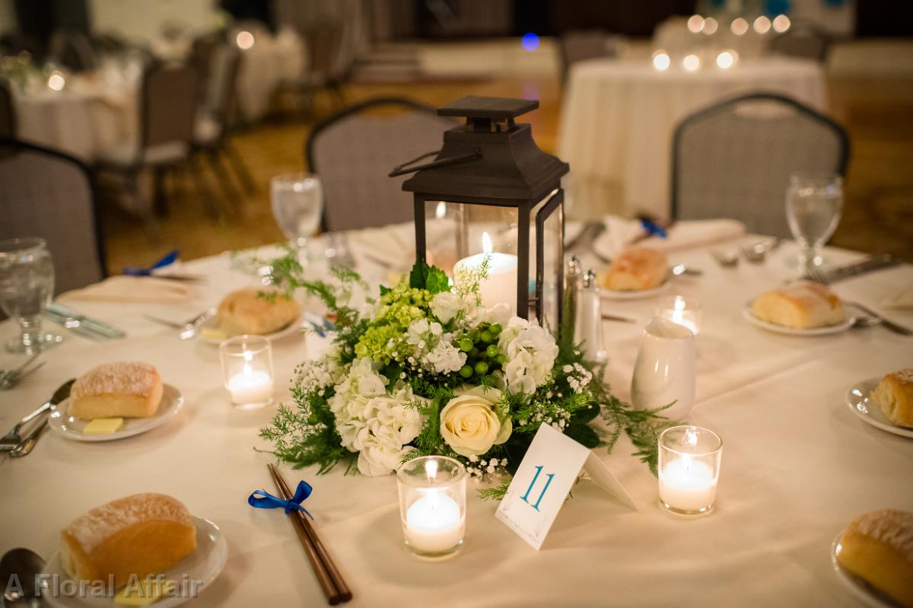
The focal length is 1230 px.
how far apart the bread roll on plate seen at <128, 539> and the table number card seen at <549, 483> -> It comes to 39 cm.
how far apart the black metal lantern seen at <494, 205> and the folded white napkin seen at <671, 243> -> It comes to 70 cm.
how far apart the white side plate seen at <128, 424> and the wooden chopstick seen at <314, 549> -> It comes to 34 cm.
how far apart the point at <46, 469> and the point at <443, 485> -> It comes to 47 cm.
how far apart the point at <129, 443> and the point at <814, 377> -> It comes to 79 cm.
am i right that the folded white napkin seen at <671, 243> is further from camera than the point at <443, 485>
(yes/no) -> yes
